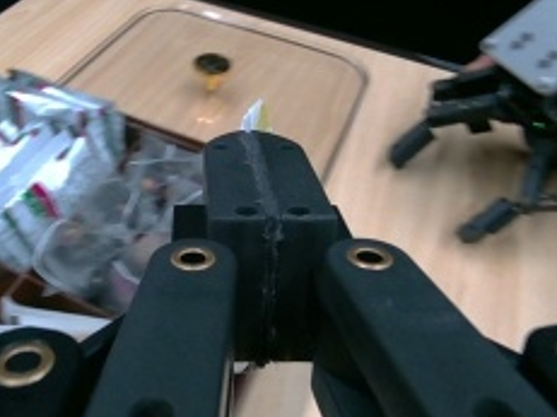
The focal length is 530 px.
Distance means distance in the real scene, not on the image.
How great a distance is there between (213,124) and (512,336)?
0.870 feet

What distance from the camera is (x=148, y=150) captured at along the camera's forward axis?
32.0 centimetres

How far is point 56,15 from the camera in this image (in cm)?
51.8

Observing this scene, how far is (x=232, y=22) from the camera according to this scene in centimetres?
54.7

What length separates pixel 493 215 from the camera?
14.44 inches

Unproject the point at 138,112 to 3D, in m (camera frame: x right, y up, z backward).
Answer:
(-0.119, 0.082, -0.433)

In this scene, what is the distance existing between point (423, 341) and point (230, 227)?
0.037 metres

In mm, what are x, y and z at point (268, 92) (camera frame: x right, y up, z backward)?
(-10, 105, -475)

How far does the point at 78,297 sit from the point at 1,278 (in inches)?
2.16

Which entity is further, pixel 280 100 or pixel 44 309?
pixel 280 100

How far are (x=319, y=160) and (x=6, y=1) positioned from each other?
1131 millimetres

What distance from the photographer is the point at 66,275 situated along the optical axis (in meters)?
0.252

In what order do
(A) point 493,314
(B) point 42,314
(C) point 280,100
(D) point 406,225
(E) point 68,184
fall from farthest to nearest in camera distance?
(C) point 280,100
(D) point 406,225
(A) point 493,314
(E) point 68,184
(B) point 42,314

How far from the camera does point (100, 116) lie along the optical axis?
1.037 feet

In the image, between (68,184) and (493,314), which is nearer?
(68,184)

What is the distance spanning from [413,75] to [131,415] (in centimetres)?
51.8

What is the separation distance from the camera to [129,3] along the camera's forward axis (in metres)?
0.552

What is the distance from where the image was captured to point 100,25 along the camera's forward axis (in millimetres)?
516

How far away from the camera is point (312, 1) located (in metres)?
0.667

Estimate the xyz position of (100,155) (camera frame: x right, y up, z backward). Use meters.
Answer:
(-0.113, 0.033, -0.319)

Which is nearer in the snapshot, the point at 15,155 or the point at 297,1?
the point at 15,155

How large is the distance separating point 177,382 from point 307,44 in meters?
0.517

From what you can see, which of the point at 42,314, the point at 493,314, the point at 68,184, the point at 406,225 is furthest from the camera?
the point at 406,225
